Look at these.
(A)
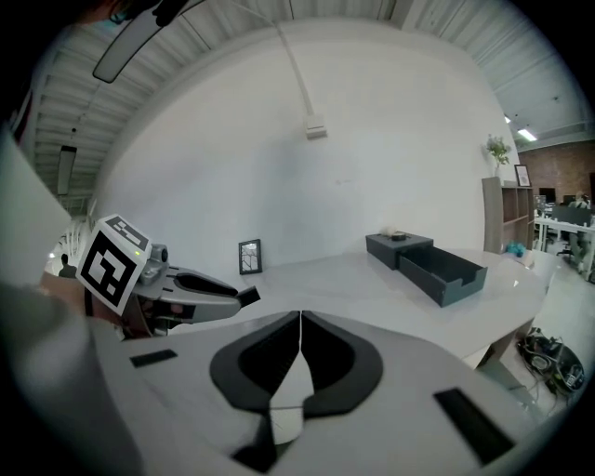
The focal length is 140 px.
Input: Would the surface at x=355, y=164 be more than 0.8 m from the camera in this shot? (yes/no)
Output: No
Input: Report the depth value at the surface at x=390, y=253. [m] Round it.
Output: I'd estimate 0.37 m.
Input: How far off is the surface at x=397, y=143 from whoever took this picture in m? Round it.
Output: The depth is 0.48 m.
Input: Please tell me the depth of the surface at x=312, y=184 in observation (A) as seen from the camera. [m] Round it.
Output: The depth is 0.56 m.
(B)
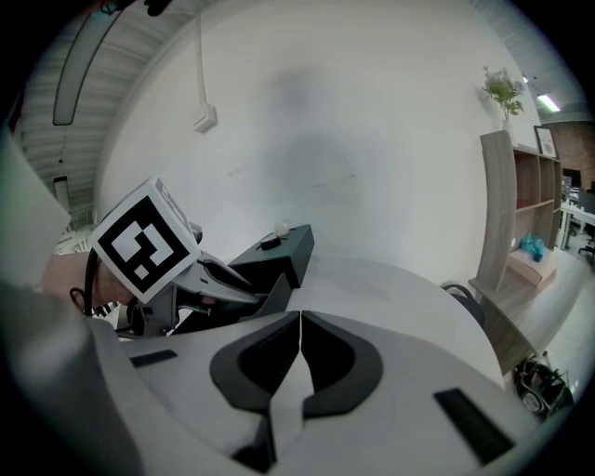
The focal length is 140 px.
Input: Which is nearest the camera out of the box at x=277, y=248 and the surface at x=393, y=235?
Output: I'd say the box at x=277, y=248.
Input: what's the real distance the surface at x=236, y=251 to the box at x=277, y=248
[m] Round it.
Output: 0.33 m
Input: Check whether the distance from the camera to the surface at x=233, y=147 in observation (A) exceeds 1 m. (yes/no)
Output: No
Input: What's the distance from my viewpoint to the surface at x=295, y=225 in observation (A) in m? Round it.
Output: Roughly 0.60 m from the viewpoint.
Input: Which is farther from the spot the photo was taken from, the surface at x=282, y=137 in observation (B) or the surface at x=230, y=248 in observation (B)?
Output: I'd go with the surface at x=230, y=248 in observation (B).
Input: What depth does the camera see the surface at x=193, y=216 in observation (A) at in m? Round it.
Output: Maybe 0.65 m.
